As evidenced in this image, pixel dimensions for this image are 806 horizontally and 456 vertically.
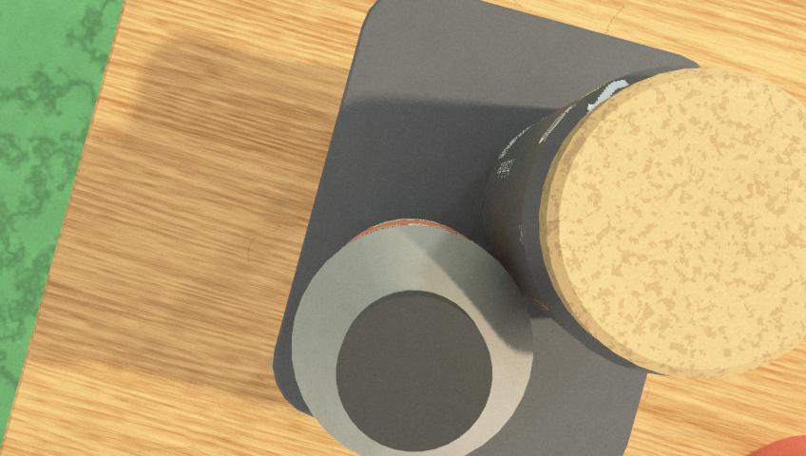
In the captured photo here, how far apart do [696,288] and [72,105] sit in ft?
3.98

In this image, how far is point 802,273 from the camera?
0.648 feet

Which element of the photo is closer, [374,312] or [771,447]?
[374,312]

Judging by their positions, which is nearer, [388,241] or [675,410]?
[388,241]

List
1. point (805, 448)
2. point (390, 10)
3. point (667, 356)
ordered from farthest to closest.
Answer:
point (805, 448) > point (390, 10) > point (667, 356)

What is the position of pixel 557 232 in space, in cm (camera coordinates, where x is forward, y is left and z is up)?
(19.8, -2.8, -0.1)

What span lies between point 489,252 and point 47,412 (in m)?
0.32

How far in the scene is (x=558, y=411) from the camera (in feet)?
1.09

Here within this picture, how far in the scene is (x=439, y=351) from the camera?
8.24 inches

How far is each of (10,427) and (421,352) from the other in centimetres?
40.7

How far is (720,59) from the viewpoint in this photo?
0.55 metres

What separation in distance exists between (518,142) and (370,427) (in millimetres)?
107

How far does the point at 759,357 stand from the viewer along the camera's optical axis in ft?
0.65

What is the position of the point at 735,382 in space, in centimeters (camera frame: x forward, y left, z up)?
(55.3, -16.8, -7.8)

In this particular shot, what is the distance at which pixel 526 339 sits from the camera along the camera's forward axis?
243mm

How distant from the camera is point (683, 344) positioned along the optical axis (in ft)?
0.65

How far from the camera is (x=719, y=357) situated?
7.79 inches

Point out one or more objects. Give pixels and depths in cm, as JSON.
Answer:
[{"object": "jar", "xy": [662, 220], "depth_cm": 19.7}]
